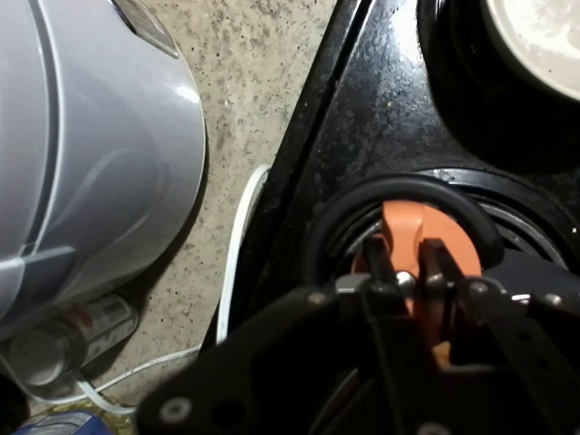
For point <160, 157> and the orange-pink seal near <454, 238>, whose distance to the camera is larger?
point <160, 157>
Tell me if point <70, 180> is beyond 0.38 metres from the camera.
no
